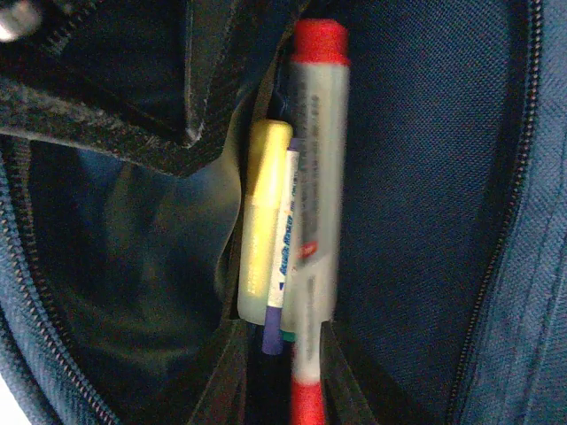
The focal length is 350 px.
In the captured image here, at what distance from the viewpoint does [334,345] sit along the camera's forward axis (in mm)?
75

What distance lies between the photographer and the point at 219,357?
7.0cm

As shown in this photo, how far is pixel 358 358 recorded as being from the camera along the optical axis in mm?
69

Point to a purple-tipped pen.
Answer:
[276, 292]

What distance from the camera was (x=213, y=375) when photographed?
63mm

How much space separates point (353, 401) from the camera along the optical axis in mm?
57

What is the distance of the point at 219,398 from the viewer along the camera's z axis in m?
0.06

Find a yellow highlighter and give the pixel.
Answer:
(259, 221)
